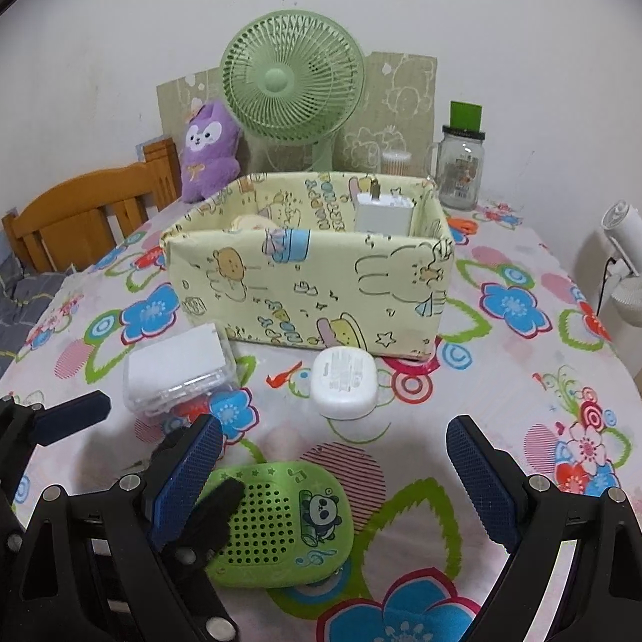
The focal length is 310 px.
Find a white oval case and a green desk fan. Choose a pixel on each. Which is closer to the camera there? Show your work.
White oval case: pixel (345, 382), depth ≈ 19.0 cm
Green desk fan: pixel (292, 77), depth ≈ 28.6 cm
Comparison: 19.0 < 28.6
Answer: white oval case
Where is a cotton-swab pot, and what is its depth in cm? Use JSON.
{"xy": [396, 162], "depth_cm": 47.6}
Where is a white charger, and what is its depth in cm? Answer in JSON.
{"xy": [382, 212], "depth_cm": 23.2}
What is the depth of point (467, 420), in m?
0.104
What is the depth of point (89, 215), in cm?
63.3
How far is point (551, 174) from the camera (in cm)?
48.9
